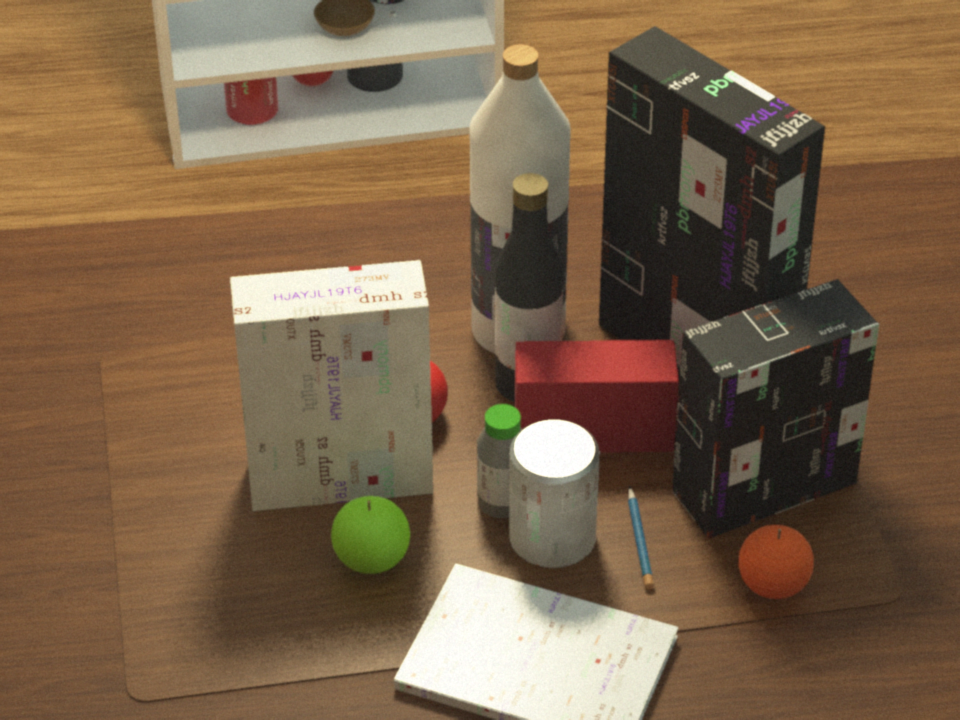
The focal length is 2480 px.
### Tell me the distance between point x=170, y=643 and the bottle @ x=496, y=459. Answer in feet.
1.0 feet

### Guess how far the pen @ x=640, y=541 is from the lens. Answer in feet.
6.9 feet

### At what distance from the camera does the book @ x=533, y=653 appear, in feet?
6.6 feet

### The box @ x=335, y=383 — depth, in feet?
6.7 feet

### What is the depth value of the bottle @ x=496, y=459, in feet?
6.9 feet

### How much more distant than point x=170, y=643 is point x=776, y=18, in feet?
6.8 feet

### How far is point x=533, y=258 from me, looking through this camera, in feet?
7.0 feet

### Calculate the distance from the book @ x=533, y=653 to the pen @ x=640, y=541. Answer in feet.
0.5 feet

